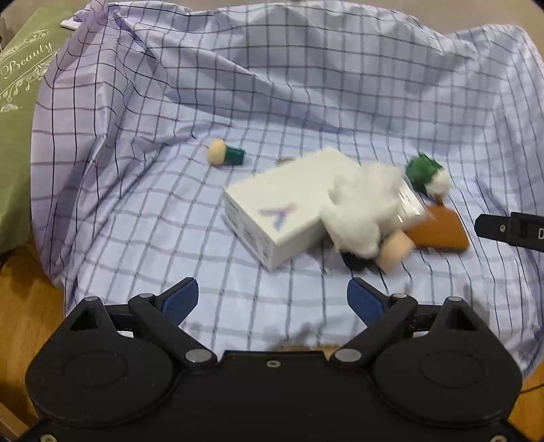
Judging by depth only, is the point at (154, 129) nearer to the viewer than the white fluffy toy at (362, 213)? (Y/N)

N.

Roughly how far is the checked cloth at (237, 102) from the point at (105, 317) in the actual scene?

The distance is about 16.5 inches.

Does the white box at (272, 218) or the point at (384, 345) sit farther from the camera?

The white box at (272, 218), by depth.

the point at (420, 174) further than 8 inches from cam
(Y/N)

Y.

